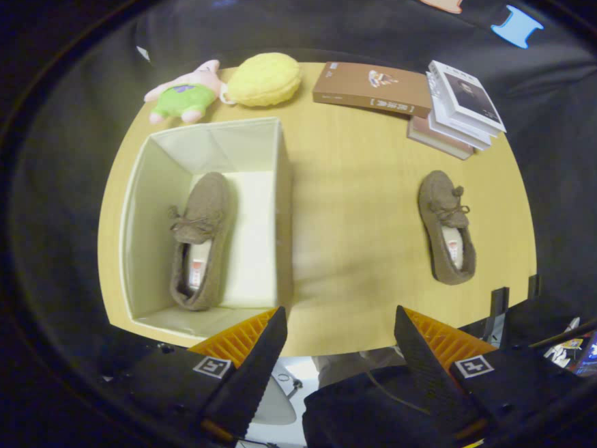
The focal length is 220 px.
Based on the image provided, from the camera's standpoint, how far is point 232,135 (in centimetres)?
26.7

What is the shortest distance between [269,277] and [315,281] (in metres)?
0.07

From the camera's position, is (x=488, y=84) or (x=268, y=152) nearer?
(x=268, y=152)

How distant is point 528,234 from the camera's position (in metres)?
0.37

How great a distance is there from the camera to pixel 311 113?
17.12 inches

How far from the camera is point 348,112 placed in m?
0.44

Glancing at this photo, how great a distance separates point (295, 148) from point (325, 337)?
1.298ft

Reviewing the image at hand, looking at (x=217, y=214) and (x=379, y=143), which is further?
(x=379, y=143)

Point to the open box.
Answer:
(141, 199)

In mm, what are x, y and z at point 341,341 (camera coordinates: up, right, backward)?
(-229, 63, -328)

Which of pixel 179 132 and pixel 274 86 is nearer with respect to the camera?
pixel 179 132

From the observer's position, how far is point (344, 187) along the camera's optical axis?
1.288ft

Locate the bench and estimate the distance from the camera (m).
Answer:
(349, 246), 0.367 m

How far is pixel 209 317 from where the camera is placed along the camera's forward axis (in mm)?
267

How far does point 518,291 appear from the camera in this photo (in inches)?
13.30

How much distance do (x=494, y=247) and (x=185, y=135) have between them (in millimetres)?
650

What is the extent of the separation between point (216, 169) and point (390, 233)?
33.9 cm

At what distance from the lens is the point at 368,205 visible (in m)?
0.39

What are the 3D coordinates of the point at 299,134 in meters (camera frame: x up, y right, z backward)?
(0.207, -0.005, -0.421)
